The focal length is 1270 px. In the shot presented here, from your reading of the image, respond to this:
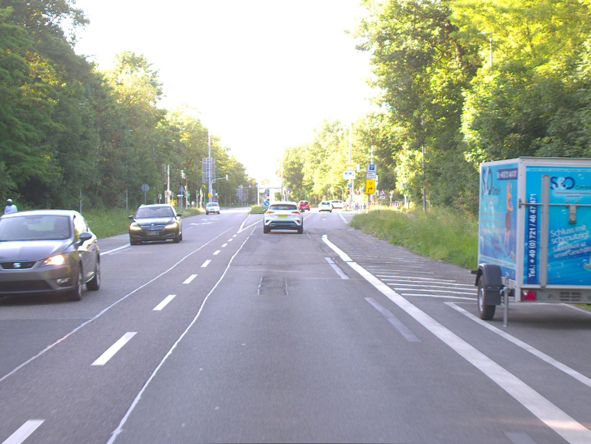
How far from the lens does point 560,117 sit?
42.1 meters

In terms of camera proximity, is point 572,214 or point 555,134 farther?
point 555,134

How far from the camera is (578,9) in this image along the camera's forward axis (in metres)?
42.2

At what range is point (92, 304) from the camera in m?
18.8

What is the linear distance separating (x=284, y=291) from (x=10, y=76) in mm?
49667

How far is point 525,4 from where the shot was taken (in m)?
48.6

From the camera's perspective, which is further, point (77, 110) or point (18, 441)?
point (77, 110)

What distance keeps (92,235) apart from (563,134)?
993 inches

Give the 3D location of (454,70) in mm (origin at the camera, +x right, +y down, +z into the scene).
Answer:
(9565, -9045, 76187)

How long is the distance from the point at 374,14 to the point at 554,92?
99.3 feet

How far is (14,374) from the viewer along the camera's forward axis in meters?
11.3

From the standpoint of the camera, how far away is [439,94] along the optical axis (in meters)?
71.3

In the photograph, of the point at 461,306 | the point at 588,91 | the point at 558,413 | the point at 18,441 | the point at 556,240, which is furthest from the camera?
the point at 588,91

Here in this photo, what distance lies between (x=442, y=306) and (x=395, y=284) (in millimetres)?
4722

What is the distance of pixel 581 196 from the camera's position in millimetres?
15468

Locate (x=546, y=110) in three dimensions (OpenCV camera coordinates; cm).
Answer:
(864, -382, 4356)

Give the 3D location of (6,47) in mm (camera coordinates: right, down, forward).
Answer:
(-15518, -9298, 67985)

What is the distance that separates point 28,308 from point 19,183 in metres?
49.6

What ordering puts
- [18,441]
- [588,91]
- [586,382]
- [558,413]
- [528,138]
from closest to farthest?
1. [18,441]
2. [558,413]
3. [586,382]
4. [588,91]
5. [528,138]

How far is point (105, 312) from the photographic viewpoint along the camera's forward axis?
17.6 m

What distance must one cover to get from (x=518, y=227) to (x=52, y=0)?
6692 cm

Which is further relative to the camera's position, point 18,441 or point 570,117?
point 570,117

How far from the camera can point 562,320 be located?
17.0 m
